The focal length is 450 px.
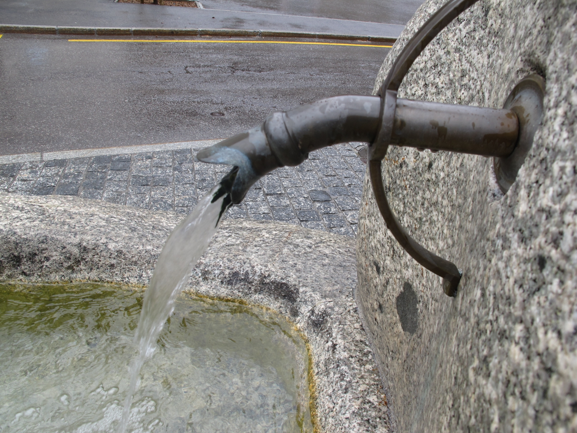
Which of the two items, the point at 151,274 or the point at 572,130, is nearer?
the point at 572,130

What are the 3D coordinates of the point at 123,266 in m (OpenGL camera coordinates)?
(-0.97, -0.30, -2.66)

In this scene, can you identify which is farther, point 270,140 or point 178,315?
point 178,315

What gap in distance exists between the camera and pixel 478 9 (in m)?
1.56

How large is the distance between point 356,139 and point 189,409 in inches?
65.8

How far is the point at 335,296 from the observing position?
246 centimetres

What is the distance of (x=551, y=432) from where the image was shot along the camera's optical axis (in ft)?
2.44

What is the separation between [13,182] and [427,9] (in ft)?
12.6

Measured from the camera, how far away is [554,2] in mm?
979

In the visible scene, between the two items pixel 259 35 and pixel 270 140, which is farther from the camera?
pixel 259 35

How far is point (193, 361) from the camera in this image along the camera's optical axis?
2381mm

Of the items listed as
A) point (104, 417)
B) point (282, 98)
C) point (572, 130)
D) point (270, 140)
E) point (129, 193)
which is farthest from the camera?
point (282, 98)

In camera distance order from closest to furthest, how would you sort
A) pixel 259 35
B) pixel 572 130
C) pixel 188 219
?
pixel 572 130 < pixel 188 219 < pixel 259 35

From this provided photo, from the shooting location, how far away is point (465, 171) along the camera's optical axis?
1.44 meters

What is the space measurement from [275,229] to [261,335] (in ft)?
2.42

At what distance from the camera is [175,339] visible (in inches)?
98.3

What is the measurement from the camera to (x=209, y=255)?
8.68 ft

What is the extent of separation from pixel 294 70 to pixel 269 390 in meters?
7.16

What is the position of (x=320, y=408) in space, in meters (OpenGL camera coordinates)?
(0.14, -0.85, -2.00)

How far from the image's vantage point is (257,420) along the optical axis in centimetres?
212

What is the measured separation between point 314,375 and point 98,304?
1.34 m

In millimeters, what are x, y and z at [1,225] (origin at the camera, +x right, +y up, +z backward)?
(-1624, -54, -2549)

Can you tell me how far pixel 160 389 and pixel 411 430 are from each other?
50.6 inches
